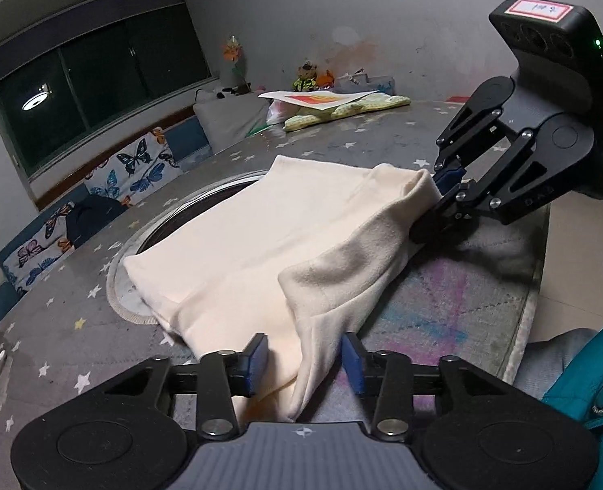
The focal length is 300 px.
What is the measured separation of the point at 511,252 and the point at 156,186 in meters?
1.842

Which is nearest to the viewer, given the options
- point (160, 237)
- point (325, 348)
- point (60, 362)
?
point (325, 348)

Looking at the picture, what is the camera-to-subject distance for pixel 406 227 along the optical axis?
7.42 inches

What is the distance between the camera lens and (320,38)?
1.787m

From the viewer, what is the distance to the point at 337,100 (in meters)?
0.723

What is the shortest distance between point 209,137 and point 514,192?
6.843ft

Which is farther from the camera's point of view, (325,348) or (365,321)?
(365,321)

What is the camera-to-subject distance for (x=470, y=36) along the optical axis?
1.168 m

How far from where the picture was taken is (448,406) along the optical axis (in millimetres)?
66

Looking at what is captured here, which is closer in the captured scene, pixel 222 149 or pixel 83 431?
pixel 83 431

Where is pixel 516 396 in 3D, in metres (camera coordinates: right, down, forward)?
(0.058, 0.040, 0.058)

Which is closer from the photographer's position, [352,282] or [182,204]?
[352,282]

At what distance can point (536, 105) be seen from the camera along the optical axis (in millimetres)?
138

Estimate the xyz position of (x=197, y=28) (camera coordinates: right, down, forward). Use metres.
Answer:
(-1.067, -2.256, 2.377)

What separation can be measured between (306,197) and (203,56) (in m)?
3.142

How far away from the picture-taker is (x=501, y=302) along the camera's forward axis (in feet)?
0.519

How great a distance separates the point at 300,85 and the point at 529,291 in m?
2.255

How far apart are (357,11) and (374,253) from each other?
79.88 inches

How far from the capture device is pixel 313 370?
141mm

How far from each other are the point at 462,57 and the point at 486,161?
5.020 feet

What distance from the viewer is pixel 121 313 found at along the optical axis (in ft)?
0.876

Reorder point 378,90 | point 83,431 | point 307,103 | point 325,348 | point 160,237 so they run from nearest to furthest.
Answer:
point 83,431, point 325,348, point 160,237, point 307,103, point 378,90

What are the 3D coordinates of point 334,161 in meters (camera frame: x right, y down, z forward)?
(0.047, -0.121, 0.423)
